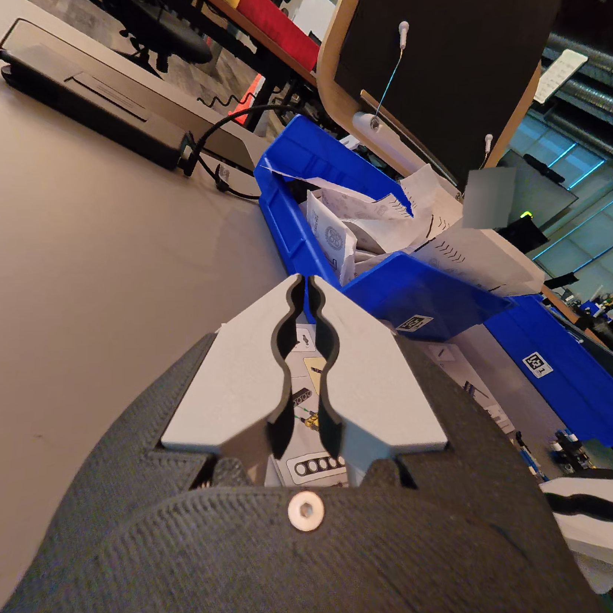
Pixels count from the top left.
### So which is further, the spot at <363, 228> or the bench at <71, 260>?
spot at <363, 228>

